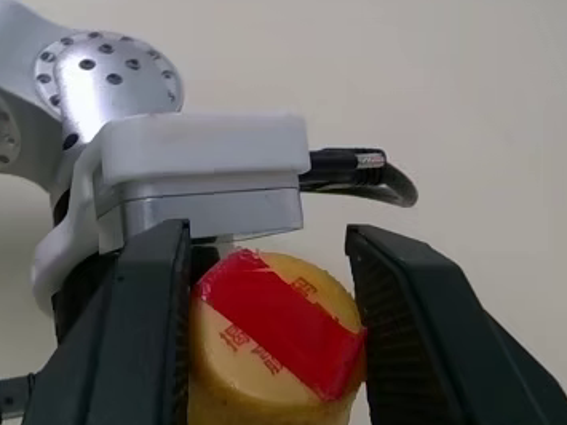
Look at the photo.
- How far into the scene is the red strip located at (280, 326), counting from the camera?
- 8.7 centimeters, roughly.
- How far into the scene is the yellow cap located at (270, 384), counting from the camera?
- 8.2 centimeters, roughly.
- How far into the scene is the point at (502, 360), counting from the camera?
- 7.1 centimeters, roughly.
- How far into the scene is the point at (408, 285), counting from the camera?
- 8.1 centimeters, roughly.
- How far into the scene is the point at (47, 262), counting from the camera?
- 18.0 centimeters, roughly.
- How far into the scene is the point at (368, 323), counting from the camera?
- 9.3 centimeters, roughly.
